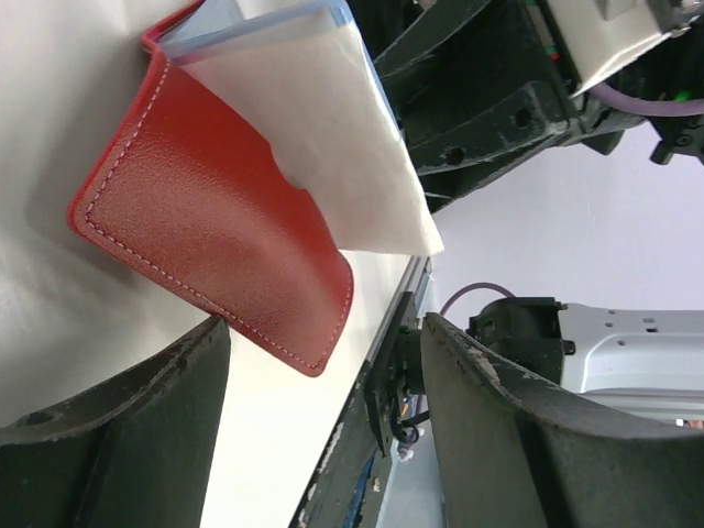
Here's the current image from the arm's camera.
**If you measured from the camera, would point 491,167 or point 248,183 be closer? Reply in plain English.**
Of point 491,167 and point 248,183, nearest the camera position is point 248,183.

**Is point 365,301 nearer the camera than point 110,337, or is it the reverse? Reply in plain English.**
Comparing point 365,301 and point 110,337, the smaller distance from the camera belongs to point 110,337.

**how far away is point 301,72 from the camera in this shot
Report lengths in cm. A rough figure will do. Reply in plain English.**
The photo places point 301,72 at a depth of 12 centimetres.

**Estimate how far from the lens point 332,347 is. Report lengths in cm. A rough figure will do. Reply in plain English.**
In this image, the depth of point 332,347 is roughly 18 centimetres.

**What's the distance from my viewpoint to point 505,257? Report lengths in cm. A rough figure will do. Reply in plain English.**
Seen from the camera, point 505,257 lies at a depth of 72 centimetres.

